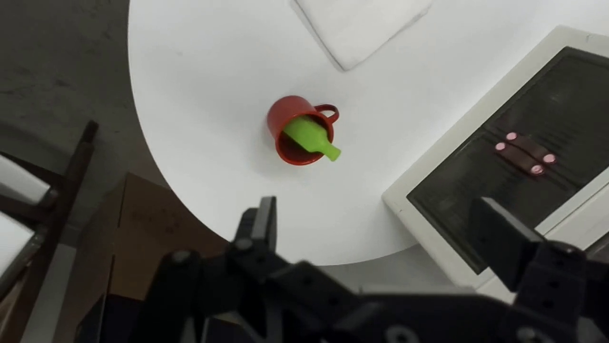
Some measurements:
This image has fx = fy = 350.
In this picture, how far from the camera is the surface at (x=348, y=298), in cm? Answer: 8.6
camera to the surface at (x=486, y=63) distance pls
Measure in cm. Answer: 63.5
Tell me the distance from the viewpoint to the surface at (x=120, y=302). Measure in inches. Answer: 37.4
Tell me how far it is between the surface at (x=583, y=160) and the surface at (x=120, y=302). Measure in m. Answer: 1.081
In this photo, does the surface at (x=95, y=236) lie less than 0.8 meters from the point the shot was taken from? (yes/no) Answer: no
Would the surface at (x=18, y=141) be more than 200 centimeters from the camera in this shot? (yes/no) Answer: no
